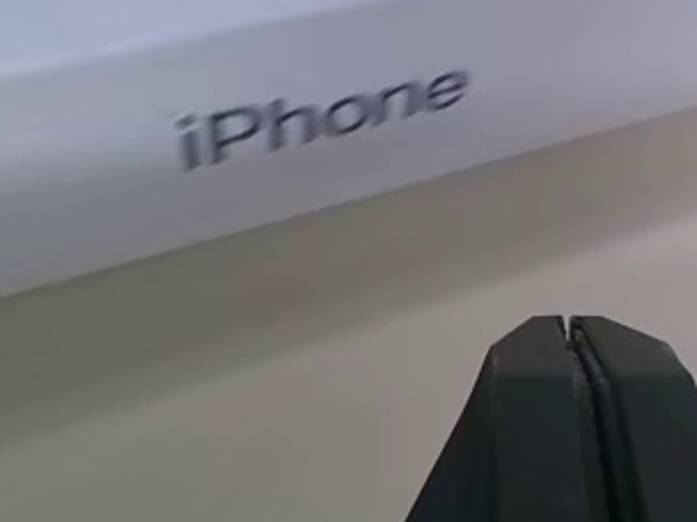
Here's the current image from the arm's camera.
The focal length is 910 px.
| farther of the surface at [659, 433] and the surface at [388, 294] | the surface at [388, 294] |
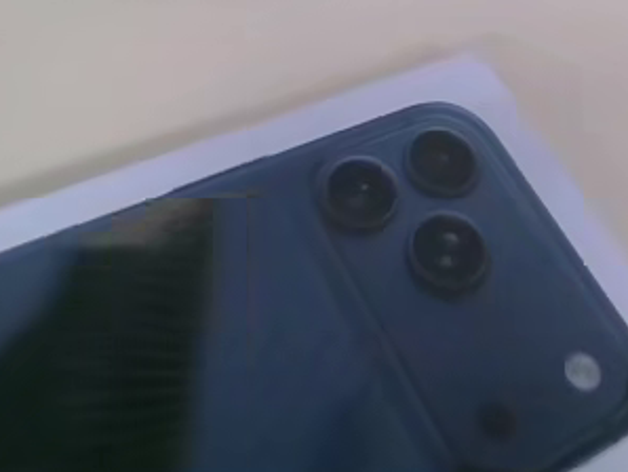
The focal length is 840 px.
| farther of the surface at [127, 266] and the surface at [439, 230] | the surface at [439, 230] |
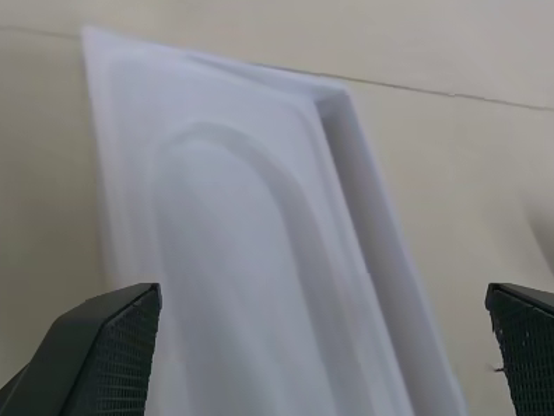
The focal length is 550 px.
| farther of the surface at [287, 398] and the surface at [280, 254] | the surface at [280, 254] |
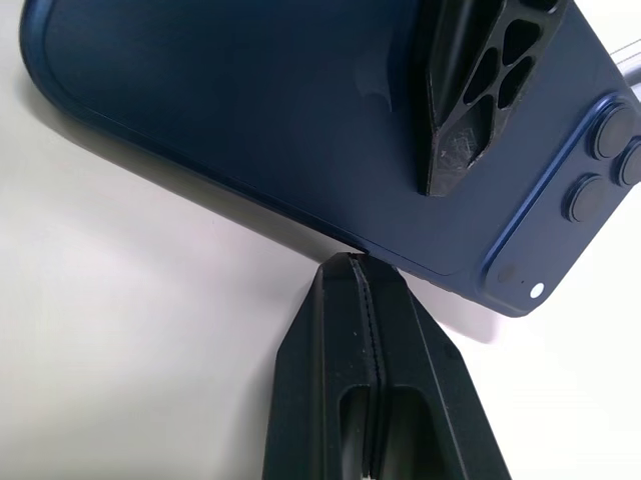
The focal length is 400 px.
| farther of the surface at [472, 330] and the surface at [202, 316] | the surface at [472, 330] |
